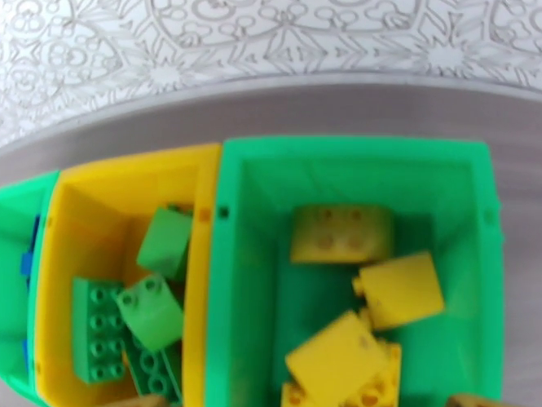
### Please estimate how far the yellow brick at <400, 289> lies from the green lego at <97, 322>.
6.8in

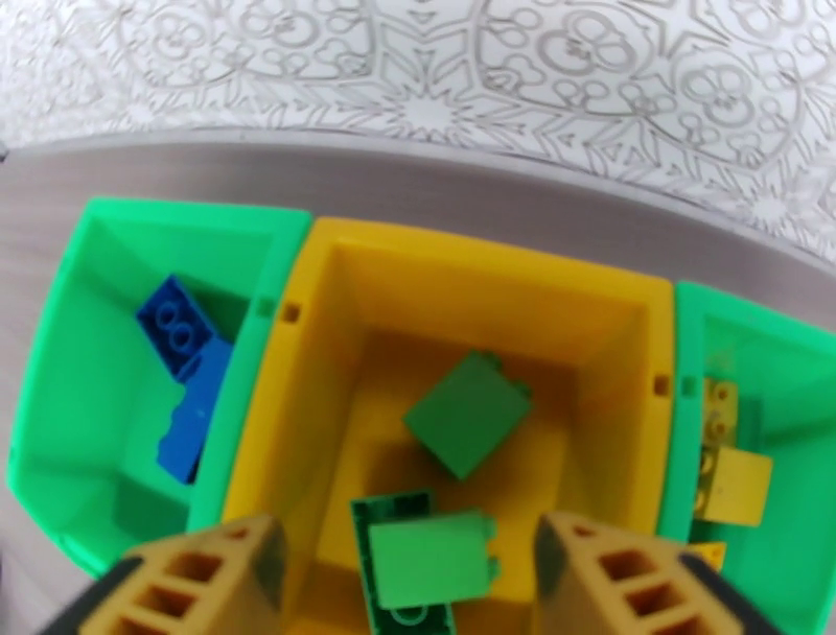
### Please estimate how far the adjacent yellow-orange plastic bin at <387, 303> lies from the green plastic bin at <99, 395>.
6.0in

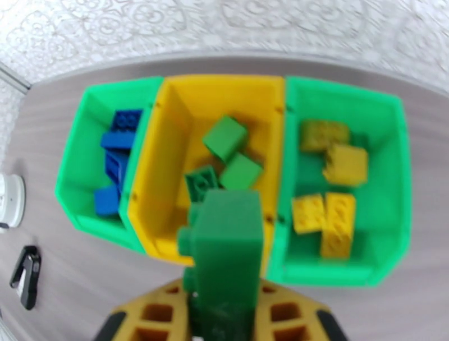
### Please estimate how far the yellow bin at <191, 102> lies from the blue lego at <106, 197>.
5.8in

